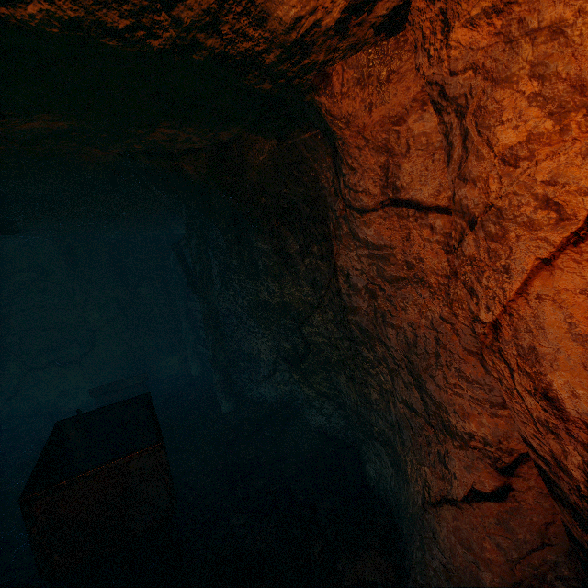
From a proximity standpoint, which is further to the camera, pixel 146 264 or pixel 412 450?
pixel 146 264

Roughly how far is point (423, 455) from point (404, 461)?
0.35 meters

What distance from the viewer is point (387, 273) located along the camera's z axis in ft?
8.77

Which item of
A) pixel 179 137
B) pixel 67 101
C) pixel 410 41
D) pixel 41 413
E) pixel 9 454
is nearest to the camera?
pixel 410 41

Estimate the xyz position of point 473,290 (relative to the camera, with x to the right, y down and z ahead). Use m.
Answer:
(1.19, -0.02, 1.95)

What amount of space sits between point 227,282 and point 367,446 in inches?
178

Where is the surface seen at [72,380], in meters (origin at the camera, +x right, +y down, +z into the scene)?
(-6.18, 2.42, 8.19)

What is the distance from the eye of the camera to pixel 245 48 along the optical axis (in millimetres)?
1927

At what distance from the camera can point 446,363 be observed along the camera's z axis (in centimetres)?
223

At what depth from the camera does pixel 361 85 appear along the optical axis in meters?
2.19

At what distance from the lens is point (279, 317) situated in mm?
4652

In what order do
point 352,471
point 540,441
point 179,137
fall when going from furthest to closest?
point 352,471 > point 179,137 > point 540,441

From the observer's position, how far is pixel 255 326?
252 inches

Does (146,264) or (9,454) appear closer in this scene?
(9,454)

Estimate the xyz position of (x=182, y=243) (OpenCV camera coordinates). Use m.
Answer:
(-2.76, -1.24, 7.27)

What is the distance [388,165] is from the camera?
7.85ft

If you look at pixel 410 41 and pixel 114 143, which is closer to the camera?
pixel 410 41

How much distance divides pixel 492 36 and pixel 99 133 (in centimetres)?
333

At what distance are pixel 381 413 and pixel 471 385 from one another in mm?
1515

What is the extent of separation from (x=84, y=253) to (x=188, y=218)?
3788 millimetres

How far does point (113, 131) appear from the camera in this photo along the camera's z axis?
294 cm

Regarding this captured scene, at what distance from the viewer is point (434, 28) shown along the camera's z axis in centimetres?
180

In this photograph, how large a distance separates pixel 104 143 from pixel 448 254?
3538 millimetres
